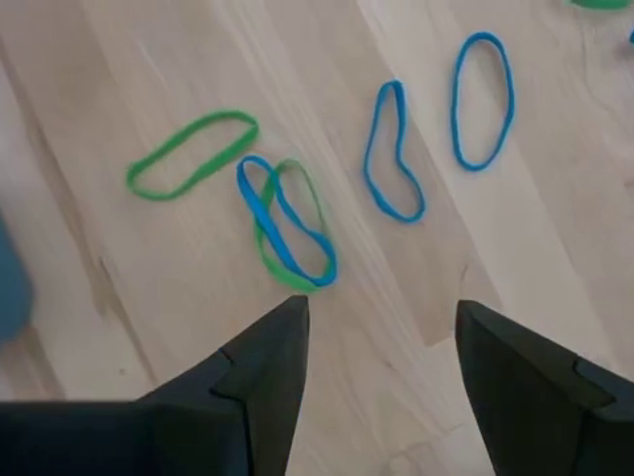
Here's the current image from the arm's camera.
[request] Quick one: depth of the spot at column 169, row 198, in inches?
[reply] Around 9.4 in.
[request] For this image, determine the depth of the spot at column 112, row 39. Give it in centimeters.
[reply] It's roughly 24.3 cm from the lens.
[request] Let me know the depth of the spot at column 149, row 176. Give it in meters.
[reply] Estimated at 0.239 m.
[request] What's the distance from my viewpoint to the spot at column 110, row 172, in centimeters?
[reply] Approximately 24.0 cm.
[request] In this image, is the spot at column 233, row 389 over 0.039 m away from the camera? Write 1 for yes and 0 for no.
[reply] 1
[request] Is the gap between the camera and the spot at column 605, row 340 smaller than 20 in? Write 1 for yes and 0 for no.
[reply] 1
